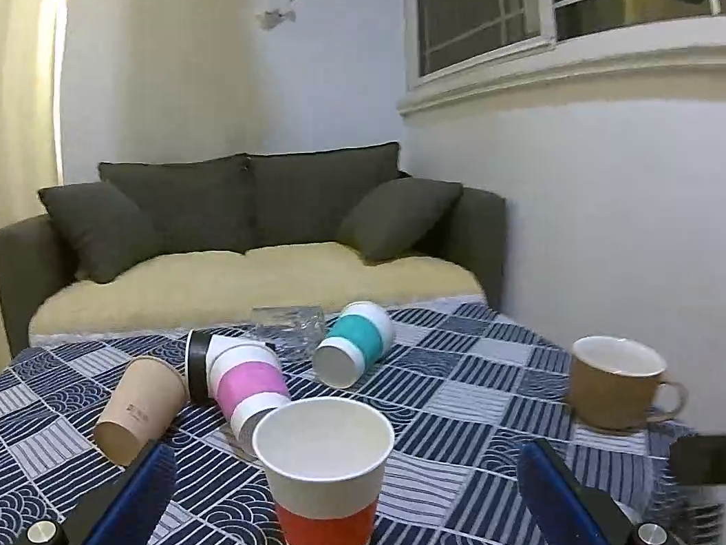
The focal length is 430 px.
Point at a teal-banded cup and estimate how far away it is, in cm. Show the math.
Pixel: (363, 332)
Edges: (318, 377), (385, 310)
Size in pixels = sqrt((385 - 318)^2 + (377 - 310)^2) = 95 px
True size: about 11.0 cm
Distance from the camera = focal length * true size / size in pixels = 430 * 11.0 / 95 = 49.8 cm
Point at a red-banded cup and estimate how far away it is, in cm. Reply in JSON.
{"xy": [321, 450], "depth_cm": 21.4}
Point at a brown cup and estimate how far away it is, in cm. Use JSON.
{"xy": [615, 382], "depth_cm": 32.4}
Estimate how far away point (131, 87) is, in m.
1.25
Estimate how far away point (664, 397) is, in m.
0.45
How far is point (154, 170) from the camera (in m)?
1.26
